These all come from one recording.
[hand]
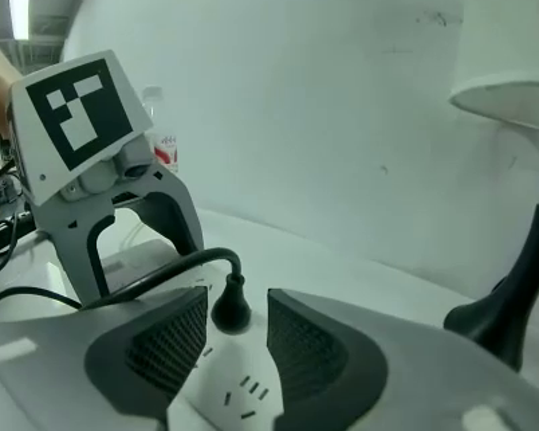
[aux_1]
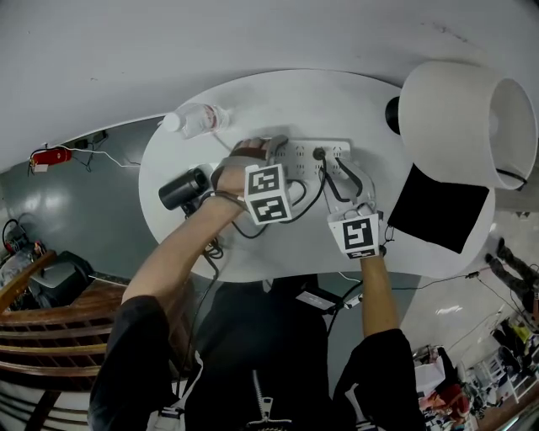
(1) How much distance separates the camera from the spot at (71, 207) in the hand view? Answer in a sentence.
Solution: Relative to the camera, the spot at (71, 207) in the hand view sits at a depth of 0.096 m.
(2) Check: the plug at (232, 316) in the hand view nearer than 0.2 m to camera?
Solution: Yes.
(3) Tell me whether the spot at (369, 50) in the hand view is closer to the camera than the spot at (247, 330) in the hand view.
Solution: No.
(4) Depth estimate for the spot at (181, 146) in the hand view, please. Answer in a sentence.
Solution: The z-distance from the camera to the spot at (181, 146) in the hand view is 0.416 m.
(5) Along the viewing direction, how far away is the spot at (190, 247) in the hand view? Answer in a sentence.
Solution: The spot at (190, 247) in the hand view has a depth from the camera of 0.191 m.
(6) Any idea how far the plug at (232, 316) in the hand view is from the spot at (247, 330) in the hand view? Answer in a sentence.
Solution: The segment joining the plug at (232, 316) in the hand view and the spot at (247, 330) in the hand view has a length of 0.020 m.
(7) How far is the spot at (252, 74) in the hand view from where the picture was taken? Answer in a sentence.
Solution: Seen from the camera, the spot at (252, 74) in the hand view lies at a depth of 0.276 m.
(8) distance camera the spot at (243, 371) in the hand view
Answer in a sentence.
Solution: In camera coordinates, the spot at (243, 371) in the hand view has a depth of 0.106 m.
